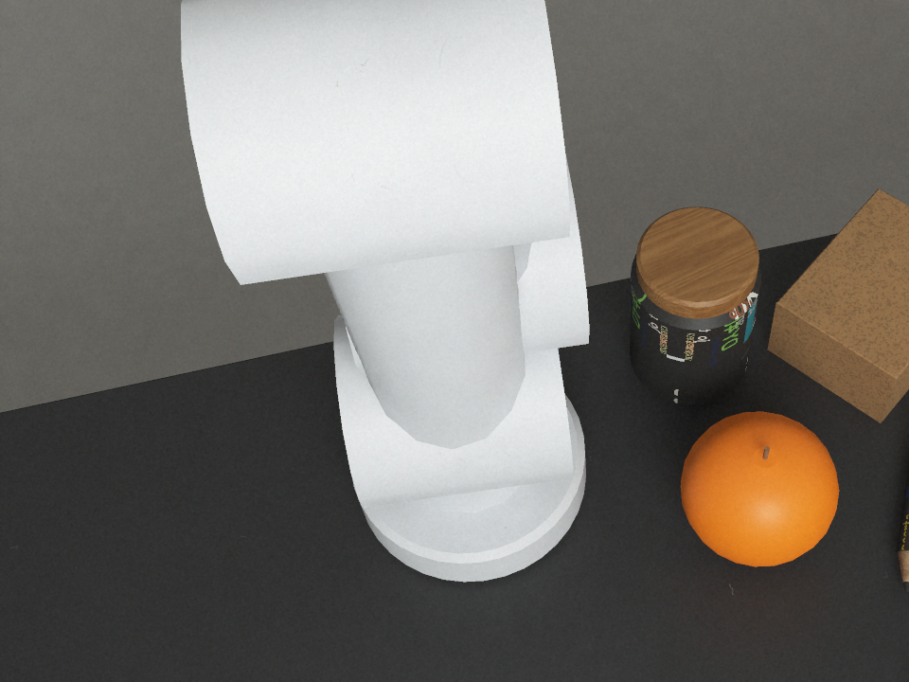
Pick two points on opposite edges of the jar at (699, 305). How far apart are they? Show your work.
True size ≈ 6.6 cm
Edge pixels: (631, 304), (757, 306)
Size in pixels = √((757 - 631)² + (306 - 304)²) = 126 px
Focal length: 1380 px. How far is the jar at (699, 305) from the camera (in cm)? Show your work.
Depth = focal length × true size / size in pixels = 1380 × 6.6 / 126 = 72.3 cm
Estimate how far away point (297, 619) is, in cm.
75.4
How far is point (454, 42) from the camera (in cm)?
39.9
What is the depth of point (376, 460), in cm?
66.3
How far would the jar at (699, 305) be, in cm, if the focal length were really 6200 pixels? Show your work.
Depth = focal length × true size / size in pixels = 6200 × 6.6 / 126 = 324.8 cm
